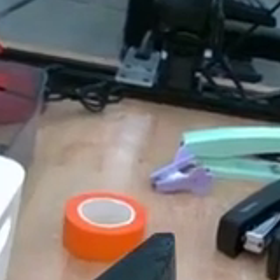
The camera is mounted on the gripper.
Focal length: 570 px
Query: How far into the scene is pixel (259, 121), counting from the camera? Report lengths in inches.
Result: 29.3
Query: Say the depth of the stapler at (277, 221). Report lengths in inches.
Result: 17.7
Query: What's the z-distance of pixel (27, 60) from the camera? Report lengths in inches.
Result: 31.5
Query: Find the distance between pixel (90, 214) and the stapler at (277, 221). Report lengths in inches.
Result: 5.9
Query: Let me know the depth of pixel (56, 238). Report lengths in inches.
Result: 17.0
Query: What's the distance to pixel (90, 214) from the camera position? Report lengths in inches.
Result: 16.9
